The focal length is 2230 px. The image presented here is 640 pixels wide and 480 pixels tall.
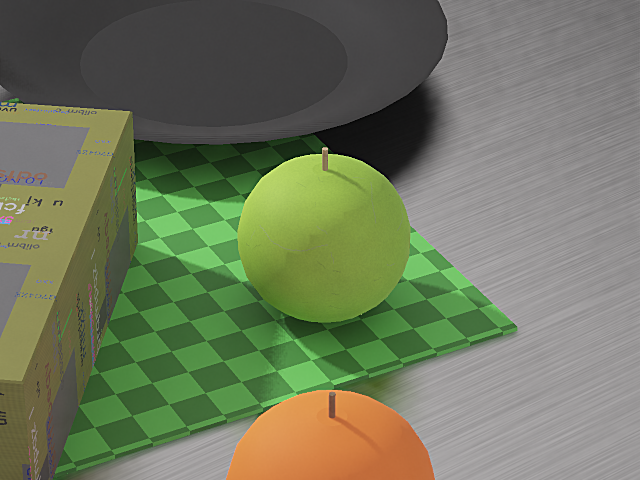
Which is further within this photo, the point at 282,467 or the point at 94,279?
the point at 94,279

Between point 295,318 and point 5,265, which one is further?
point 295,318

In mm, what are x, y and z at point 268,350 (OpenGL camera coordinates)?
(-22, -47, -952)

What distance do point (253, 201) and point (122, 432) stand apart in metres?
0.117

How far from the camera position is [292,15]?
1206 millimetres

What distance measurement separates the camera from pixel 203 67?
115.5 cm

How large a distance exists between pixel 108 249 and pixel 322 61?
24.8 cm

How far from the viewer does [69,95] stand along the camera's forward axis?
111.9 cm

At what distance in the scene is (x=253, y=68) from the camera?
1155 mm

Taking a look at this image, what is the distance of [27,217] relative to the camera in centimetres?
90.9

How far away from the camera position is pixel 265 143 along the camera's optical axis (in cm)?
109.9

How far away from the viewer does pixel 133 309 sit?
3.205 feet

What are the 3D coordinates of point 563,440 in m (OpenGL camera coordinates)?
(0.099, -0.082, -0.905)

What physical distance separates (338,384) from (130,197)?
137mm

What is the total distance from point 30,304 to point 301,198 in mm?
135

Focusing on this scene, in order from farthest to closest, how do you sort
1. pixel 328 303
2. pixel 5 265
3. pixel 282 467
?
pixel 328 303 → pixel 5 265 → pixel 282 467

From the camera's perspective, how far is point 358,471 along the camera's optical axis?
784 mm

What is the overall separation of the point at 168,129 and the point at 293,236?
184 mm

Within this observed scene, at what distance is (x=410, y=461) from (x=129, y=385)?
17.5cm

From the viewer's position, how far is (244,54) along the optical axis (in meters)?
1.168

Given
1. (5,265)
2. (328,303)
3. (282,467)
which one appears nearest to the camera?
(282,467)

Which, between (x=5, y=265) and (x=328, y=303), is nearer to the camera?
(x=5, y=265)

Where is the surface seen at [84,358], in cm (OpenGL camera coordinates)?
(-9.7, -4.9, -92.0)
